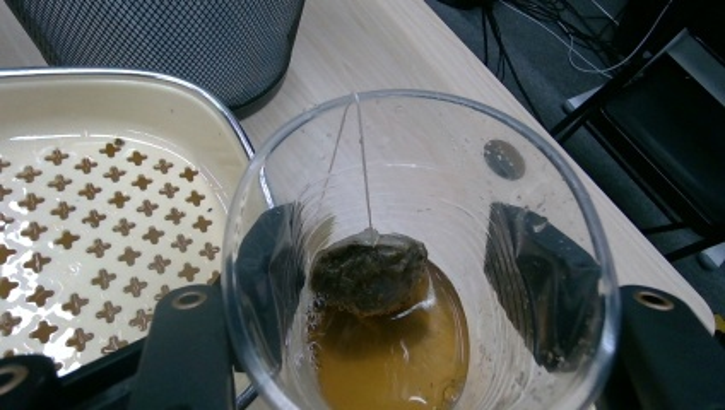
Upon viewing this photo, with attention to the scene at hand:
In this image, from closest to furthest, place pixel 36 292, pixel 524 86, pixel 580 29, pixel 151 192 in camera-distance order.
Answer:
pixel 36 292 < pixel 151 192 < pixel 524 86 < pixel 580 29

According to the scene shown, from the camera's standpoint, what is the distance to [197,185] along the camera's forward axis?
0.162m

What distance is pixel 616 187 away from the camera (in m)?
1.326

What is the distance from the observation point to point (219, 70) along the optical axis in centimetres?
25.5

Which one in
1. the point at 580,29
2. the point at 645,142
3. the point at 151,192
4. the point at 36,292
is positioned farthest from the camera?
the point at 580,29

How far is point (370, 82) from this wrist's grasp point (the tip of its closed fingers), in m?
0.290

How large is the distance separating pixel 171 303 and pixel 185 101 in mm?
112

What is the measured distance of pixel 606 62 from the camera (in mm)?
1778

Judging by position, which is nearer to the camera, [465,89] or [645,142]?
[465,89]

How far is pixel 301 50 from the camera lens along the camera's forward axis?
0.365 metres

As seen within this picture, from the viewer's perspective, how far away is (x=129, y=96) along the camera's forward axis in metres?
0.152

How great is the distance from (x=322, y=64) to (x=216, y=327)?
341 mm

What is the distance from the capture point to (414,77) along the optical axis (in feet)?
1.298

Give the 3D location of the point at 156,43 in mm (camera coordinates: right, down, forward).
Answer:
(-121, -95, 218)

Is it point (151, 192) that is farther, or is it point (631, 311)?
point (151, 192)

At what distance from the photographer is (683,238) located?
1.205 metres

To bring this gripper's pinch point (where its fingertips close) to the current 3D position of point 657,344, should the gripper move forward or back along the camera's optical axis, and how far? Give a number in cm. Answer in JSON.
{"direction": "back", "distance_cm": 5.4}

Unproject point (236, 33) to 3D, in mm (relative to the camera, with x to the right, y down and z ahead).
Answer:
(-82, -112, 242)

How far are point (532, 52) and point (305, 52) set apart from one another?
1599 mm

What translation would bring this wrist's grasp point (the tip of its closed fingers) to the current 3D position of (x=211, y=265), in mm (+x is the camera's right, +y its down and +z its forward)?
(-69, 18, 36)

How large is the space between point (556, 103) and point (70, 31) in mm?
1643

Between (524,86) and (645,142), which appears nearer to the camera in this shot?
(645,142)

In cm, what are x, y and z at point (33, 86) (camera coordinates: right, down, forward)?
(-12.3, -4.4, 13.8)

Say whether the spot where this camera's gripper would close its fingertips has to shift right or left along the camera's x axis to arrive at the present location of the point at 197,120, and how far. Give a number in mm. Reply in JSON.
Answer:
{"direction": "left", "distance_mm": 78}

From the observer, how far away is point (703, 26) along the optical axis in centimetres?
70.8

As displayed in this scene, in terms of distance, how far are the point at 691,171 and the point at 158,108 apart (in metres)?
1.062

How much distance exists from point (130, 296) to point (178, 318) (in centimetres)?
8.8
